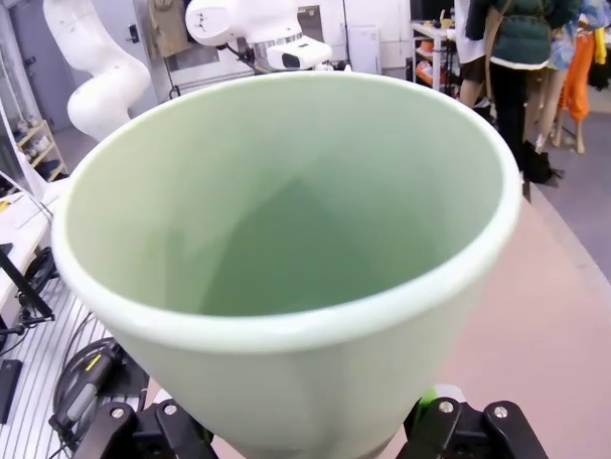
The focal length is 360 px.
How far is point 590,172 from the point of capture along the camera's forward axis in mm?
1980

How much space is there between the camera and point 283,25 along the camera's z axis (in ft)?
1.534

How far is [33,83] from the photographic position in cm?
337.1

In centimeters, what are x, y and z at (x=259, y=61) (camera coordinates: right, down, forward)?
(-6.8, -24.7, 49.8)

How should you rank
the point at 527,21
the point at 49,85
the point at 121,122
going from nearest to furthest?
1. the point at 121,122
2. the point at 527,21
3. the point at 49,85

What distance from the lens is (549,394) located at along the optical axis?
0.306 m

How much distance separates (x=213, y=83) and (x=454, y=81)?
2507 millimetres

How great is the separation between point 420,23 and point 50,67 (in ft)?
13.270

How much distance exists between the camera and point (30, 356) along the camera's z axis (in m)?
0.582

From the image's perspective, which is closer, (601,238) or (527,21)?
(527,21)

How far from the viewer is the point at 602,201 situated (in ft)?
5.751

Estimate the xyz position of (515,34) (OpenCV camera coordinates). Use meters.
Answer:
(0.971, -0.917, 1.334)

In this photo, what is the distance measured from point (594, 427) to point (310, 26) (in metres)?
3.980

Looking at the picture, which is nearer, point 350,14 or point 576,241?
point 576,241

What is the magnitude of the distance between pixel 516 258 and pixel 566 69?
6.064 feet

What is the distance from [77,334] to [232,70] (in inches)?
142.43

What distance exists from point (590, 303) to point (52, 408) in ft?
2.872

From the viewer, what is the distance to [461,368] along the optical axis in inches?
13.92

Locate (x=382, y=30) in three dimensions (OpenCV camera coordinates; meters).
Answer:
(0.834, -2.190, 3.563)

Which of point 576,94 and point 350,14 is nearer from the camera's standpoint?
point 576,94

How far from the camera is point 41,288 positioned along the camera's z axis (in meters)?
0.686

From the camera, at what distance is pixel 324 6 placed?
332.5 cm

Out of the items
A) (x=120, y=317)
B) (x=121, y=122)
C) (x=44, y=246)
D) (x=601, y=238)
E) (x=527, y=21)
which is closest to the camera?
(x=120, y=317)
